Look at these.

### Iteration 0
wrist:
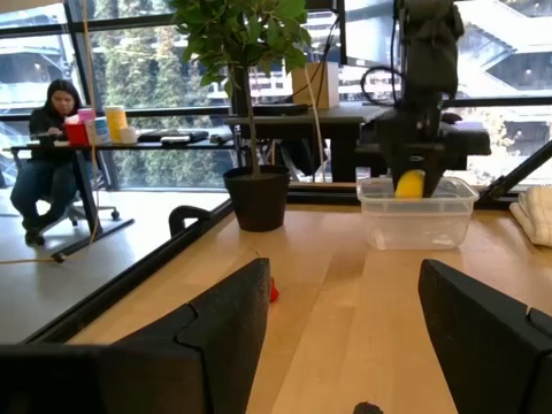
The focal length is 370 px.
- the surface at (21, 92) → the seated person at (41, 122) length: 1.62 m.
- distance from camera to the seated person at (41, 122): 2.29 m.
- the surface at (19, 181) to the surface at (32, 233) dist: 0.35 m.

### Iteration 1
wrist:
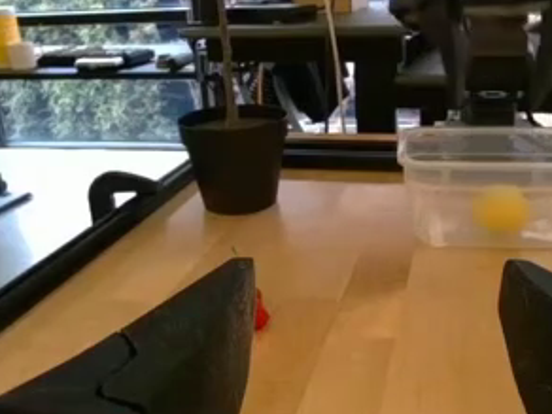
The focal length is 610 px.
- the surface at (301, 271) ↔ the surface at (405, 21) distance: 0.23 m.
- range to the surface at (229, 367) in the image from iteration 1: 0.09 m.
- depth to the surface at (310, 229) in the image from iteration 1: 0.61 m.
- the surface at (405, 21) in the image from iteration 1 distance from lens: 0.50 m.
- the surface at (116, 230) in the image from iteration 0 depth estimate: 2.76 m.
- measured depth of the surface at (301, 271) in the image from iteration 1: 0.53 m.
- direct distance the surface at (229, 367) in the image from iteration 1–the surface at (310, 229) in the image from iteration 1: 0.52 m.
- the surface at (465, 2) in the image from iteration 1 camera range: 0.47 m.
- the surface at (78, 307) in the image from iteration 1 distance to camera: 0.50 m.
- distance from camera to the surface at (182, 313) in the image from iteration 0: 0.07 m.
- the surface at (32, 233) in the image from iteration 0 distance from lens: 2.53 m.
